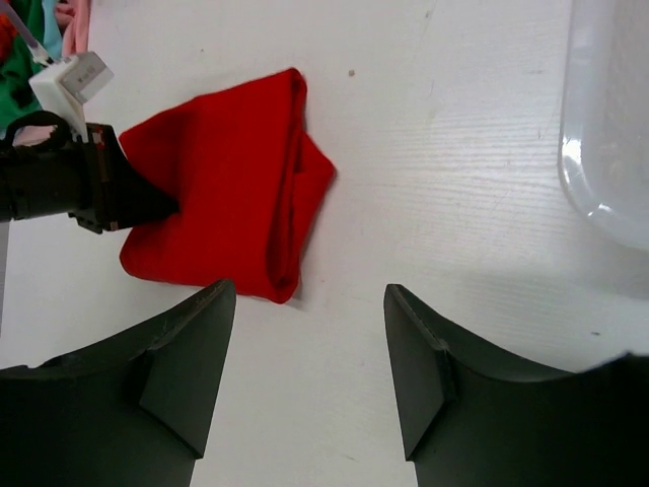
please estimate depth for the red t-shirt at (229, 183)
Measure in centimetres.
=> 38.7 cm.
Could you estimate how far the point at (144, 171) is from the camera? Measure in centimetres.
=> 45.2 cm.
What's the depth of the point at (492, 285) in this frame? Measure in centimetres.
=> 27.5 cm.
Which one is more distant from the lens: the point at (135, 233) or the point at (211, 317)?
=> The point at (135, 233).
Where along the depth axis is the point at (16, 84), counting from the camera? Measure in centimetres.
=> 55.8 cm.
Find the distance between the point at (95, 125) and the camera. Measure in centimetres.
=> 35.4 cm.
